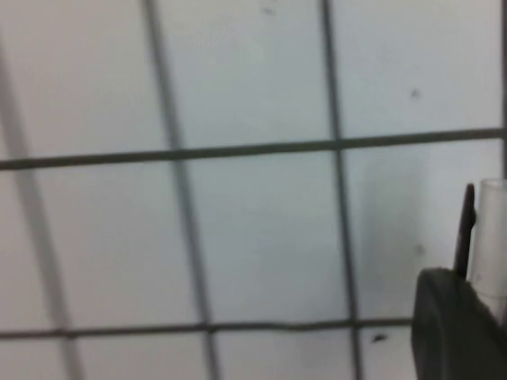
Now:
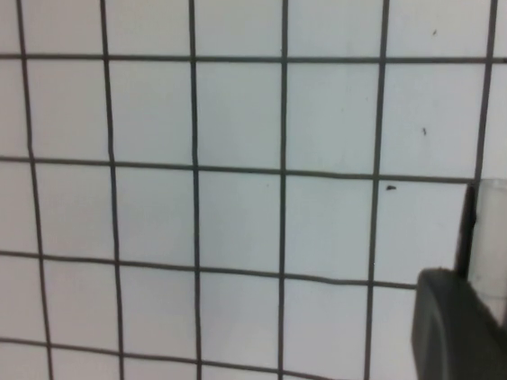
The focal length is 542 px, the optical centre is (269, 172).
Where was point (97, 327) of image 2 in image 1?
out of view
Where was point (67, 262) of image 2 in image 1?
out of view
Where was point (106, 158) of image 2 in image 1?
out of view
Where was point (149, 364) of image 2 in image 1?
out of view
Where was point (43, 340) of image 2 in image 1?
out of view
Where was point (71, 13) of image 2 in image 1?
out of view
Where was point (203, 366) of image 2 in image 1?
out of view
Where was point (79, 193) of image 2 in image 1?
out of view
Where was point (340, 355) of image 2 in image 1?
out of view
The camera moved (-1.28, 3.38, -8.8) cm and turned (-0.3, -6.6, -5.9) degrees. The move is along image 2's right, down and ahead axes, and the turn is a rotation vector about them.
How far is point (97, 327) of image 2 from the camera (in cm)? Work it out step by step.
Same point in image 1: out of view, so can't triangulate
Depth ≈ 43.1 cm
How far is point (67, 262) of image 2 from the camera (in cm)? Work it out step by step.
Same point in image 1: out of view, so can't triangulate
Depth ≈ 42.1 cm
